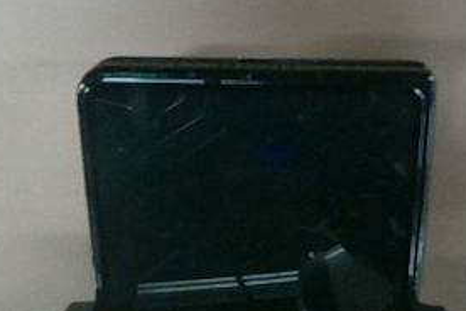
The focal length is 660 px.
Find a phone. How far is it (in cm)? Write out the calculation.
Pixel: (257, 185)
Opposite edges: (97, 277), (417, 277)
Apparent size = 417 - 97 = 320 px
Actual size ≈ 6.8 cm
Depth = focal length · actual size / apparent size = 660 · 6.8 / 320 = 14.0 cm
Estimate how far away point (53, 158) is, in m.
0.184
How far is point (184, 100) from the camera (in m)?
0.128
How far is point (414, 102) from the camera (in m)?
0.130
